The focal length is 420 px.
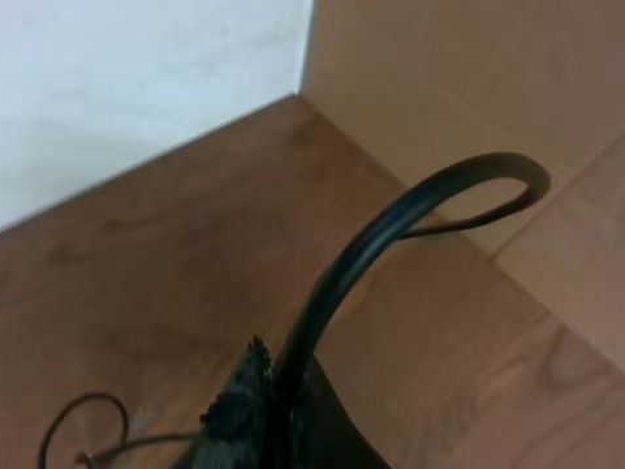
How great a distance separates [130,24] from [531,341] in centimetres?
60.8

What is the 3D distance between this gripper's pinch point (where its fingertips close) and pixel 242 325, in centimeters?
41.6

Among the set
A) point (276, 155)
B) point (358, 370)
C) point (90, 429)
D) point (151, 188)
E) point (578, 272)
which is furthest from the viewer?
point (276, 155)

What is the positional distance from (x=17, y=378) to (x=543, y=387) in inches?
23.27

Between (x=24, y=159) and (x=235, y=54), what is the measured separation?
31.1 cm

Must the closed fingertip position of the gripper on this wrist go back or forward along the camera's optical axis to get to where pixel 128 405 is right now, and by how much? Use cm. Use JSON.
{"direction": "forward", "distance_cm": 32.9}

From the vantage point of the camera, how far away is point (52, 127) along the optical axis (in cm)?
45.8

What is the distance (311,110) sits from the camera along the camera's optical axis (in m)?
0.736

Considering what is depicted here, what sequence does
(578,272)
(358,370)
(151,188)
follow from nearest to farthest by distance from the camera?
1. (358,370)
2. (578,272)
3. (151,188)

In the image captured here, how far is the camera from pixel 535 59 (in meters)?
0.452

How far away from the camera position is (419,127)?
1.959 feet

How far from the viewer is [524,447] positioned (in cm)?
47.9

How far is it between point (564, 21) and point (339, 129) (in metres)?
0.357

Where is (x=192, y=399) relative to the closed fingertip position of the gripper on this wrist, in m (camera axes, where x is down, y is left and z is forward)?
(0.142, 0.119, 0.346)

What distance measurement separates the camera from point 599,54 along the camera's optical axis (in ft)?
1.353

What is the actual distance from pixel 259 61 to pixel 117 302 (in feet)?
1.337

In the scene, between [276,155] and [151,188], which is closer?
[151,188]

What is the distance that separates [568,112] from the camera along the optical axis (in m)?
0.454

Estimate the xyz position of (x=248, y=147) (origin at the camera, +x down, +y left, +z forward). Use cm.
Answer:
(-13.7, 10.3, 66.0)

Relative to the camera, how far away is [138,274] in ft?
1.667

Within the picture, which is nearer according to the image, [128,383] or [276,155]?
[128,383]

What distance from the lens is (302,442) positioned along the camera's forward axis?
0.199ft

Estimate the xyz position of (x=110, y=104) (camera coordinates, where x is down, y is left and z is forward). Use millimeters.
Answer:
(-160, 250, 496)

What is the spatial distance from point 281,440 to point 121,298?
0.480 meters

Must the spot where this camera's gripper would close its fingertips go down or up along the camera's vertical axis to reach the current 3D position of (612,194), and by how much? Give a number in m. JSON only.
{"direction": "up", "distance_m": 0.075}

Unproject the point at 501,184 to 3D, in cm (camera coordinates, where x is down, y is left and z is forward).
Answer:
(-6.2, -23.0, 54.4)
